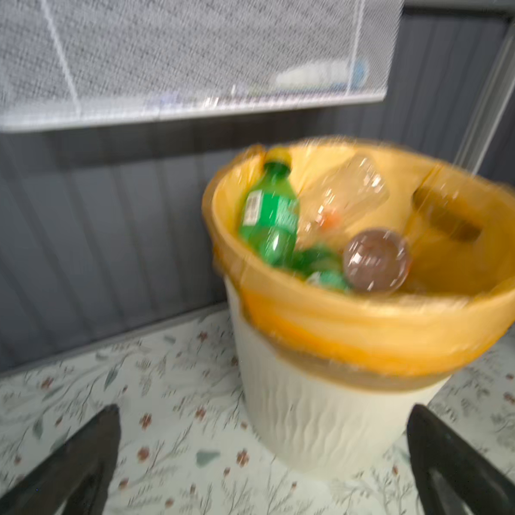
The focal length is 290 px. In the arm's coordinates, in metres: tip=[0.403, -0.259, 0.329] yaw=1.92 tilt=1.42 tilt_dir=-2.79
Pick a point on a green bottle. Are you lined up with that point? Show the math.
Green bottle: pixel (271, 202)
Spot straight below the gripper: below the image
Offset right in the image ≈ 0.012 m
Offset up in the image ≈ 0.215 m
Image right, in the arm's axes = (cos(yaw), sin(yaw)) = (cos(1.92), sin(1.92)) = (-0.342, 0.940)
Image up, in the arm's axes = (-sin(yaw), cos(yaw)) = (-0.940, -0.342)
Move = offset right × image right + offset up × image up = 0.012 × (-0.342, 0.940) + 0.215 × (-0.940, -0.342) = (-0.206, -0.062) m
Goal = tip + move = (0.403, -0.259) + (-0.206, -0.062) = (0.197, -0.321) m
Length of the move = √((-0.206)² + (-0.062)²) = 0.215 m
Lined up (within 0.02 m)? 0.215 ≥ 0.02, so no
